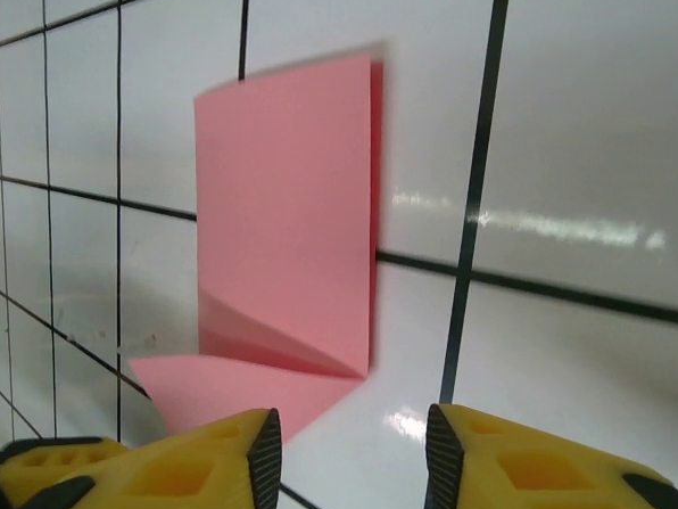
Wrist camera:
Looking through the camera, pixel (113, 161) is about 24.6 centimetres away.
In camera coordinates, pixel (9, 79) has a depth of 33.9 centimetres.
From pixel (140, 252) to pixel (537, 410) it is 20.0 centimetres.
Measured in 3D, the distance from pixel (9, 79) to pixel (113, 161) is 17.4 centimetres.
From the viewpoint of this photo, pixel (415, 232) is 13.2 centimetres away.
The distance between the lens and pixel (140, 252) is 23.4 centimetres.
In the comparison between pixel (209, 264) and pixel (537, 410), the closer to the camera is pixel (537, 410).
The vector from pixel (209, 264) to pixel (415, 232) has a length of 10.3 centimetres.
